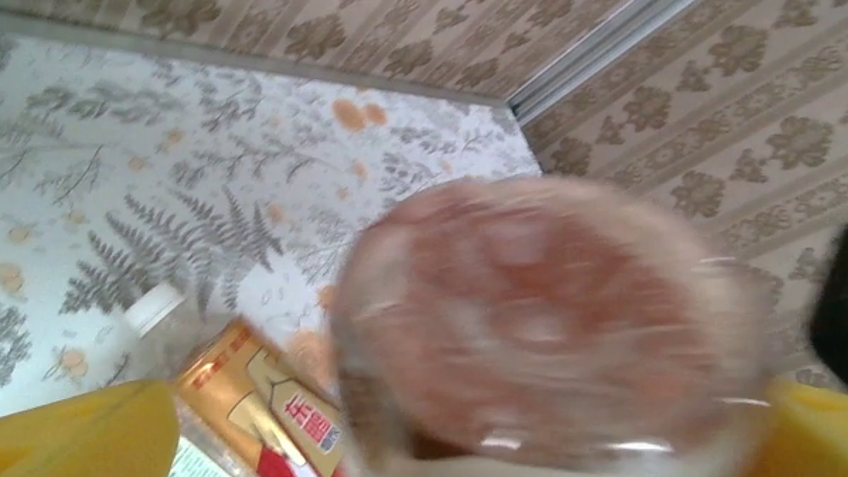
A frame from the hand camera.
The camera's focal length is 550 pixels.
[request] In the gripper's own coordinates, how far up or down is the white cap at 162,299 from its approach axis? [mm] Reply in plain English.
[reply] The up/down offset of the white cap at 162,299 from the tool axis, in the end effector's frame, is 116 mm down.
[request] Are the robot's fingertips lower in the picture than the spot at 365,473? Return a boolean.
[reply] False.
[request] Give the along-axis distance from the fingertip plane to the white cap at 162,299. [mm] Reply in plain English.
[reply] The gripper's remaining advance to be level with the white cap at 162,299 is 189 mm.
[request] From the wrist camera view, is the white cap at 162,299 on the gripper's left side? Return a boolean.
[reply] True
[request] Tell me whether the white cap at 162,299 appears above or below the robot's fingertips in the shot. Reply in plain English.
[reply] The white cap at 162,299 appears above the robot's fingertips in the shot.
